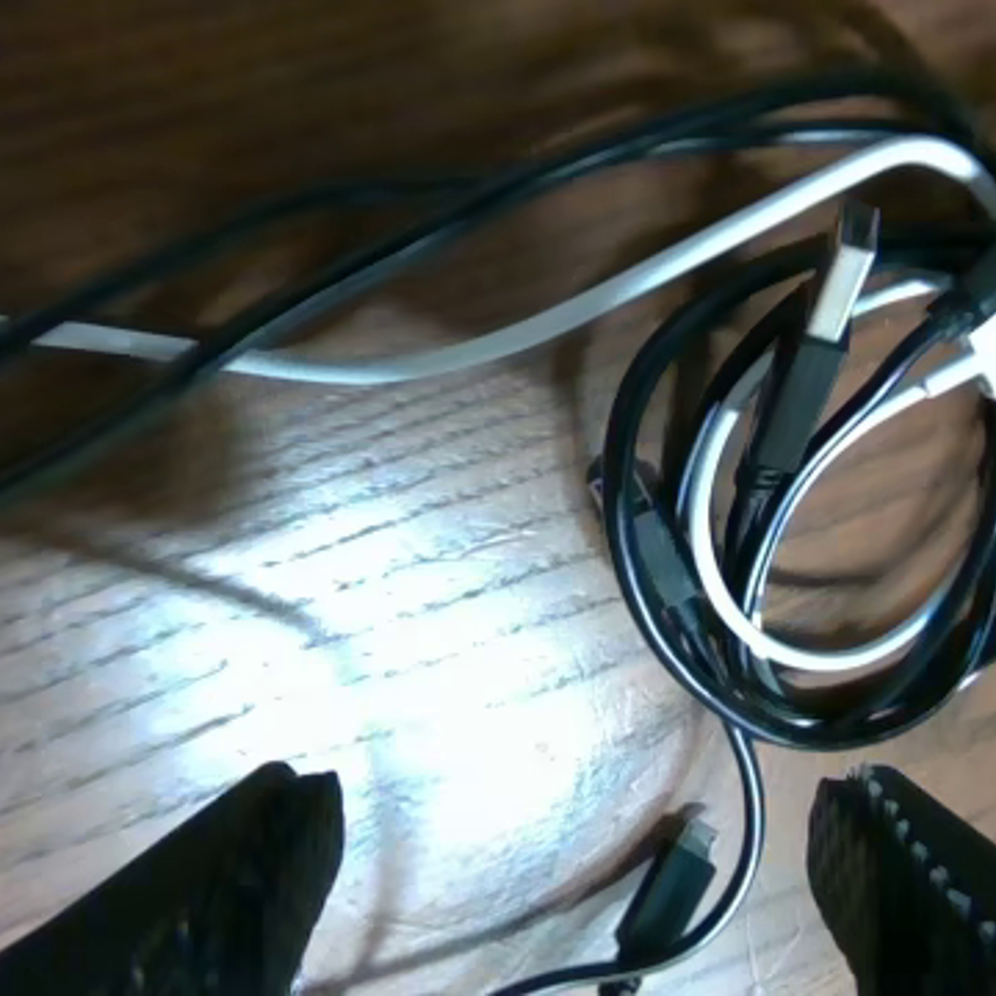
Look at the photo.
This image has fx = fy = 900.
From the camera's view, which of the two is not the rightmost: the coil at 878,474 or the small black plug at 673,886? the small black plug
If the camera had to dodge the small black plug at 673,886, which way should it dodge, right or left? left
Scanning upward from the bottom edge of the image, which of the small black plug at 673,886 or the coil at 878,474 do you hit first? the small black plug
